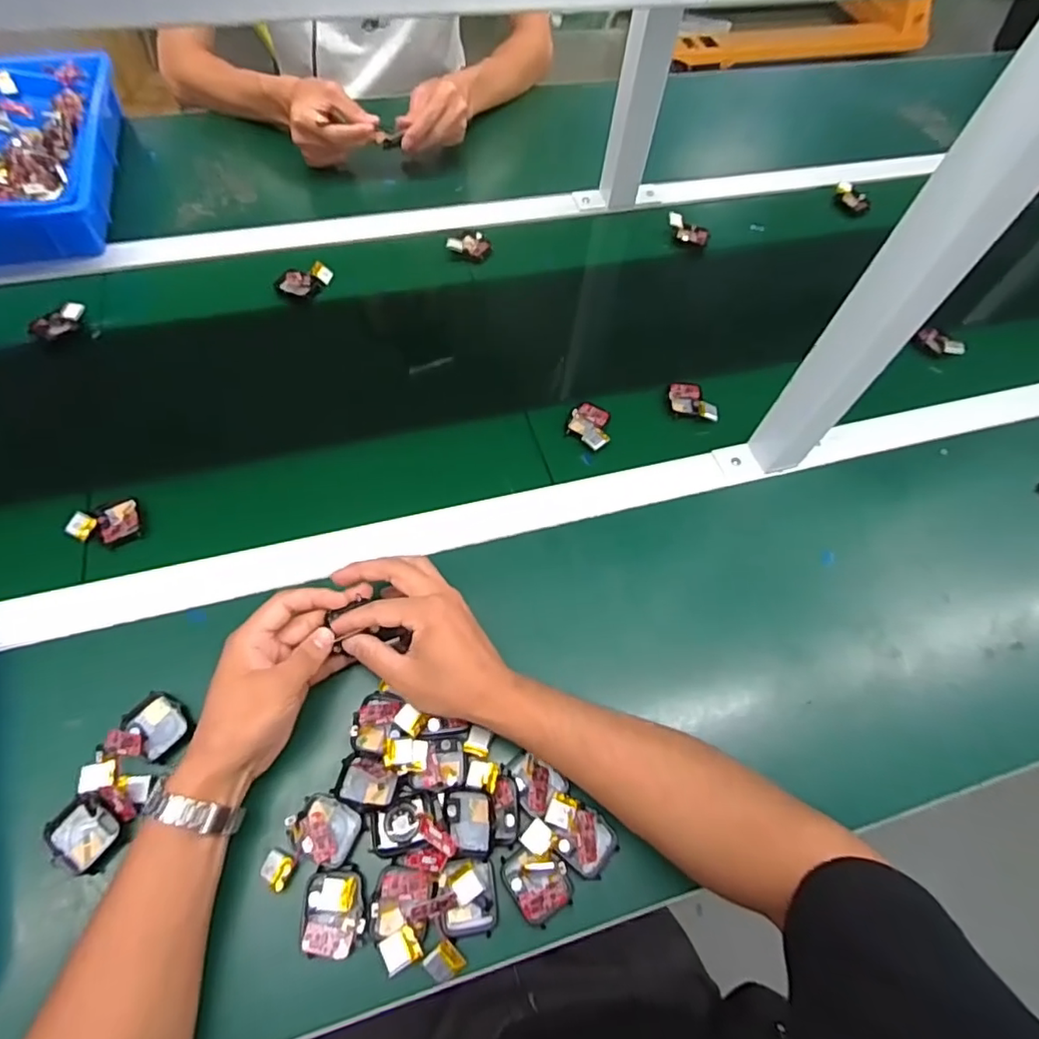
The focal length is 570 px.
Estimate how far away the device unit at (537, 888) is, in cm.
38.5
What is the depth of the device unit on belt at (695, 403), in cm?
60.8
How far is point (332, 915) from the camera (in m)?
0.366
